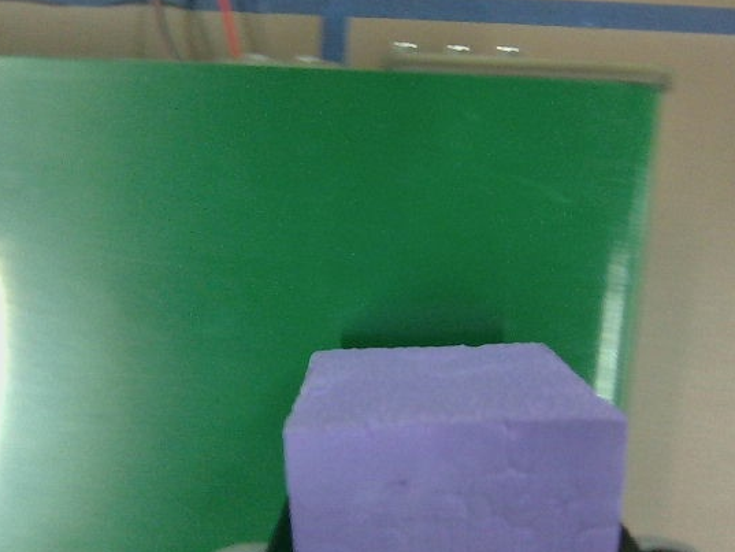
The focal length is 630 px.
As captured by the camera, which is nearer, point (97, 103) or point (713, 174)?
point (97, 103)

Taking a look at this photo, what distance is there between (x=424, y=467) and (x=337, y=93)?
0.336 feet

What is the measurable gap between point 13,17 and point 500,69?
17.8 cm

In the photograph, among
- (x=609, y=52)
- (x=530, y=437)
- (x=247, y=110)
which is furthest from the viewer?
(x=609, y=52)

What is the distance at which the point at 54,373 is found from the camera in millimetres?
180

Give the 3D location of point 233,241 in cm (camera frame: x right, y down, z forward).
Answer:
(-3.7, -0.9, 17.5)

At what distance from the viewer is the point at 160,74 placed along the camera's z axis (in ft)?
0.560

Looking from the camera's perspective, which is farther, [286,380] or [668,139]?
[668,139]

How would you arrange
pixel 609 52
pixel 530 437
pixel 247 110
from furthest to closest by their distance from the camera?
pixel 609 52, pixel 247 110, pixel 530 437

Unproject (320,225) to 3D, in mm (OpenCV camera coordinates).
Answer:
(-13, -14, 174)

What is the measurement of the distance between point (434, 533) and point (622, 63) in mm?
189

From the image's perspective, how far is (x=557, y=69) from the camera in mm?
225

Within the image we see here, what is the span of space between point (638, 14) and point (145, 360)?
0.683 feet

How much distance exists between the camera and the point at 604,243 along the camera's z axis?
17.2cm

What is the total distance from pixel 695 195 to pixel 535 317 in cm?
11.0

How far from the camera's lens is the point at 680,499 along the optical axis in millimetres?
253

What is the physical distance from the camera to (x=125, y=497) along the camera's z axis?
183 millimetres

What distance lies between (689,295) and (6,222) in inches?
9.23

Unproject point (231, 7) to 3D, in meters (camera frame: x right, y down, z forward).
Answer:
(-0.049, -0.098, 0.232)

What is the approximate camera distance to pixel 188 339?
0.178 m

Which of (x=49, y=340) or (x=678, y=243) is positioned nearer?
(x=49, y=340)

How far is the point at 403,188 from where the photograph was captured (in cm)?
17.2

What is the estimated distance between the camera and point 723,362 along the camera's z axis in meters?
0.245
